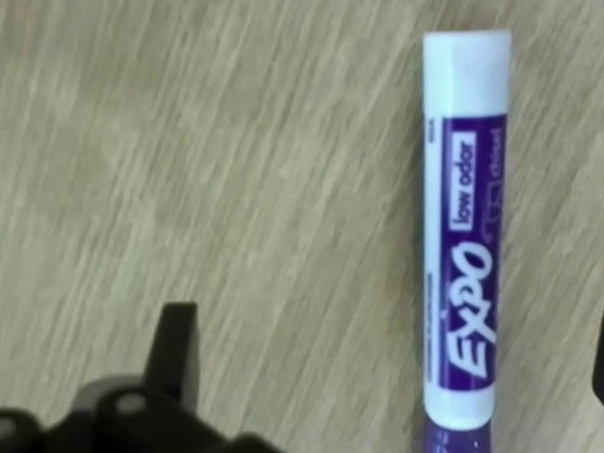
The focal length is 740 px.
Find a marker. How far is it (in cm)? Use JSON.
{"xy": [468, 56], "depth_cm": 15.3}
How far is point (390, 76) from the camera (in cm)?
16.9
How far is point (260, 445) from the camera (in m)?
0.097
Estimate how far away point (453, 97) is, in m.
0.156
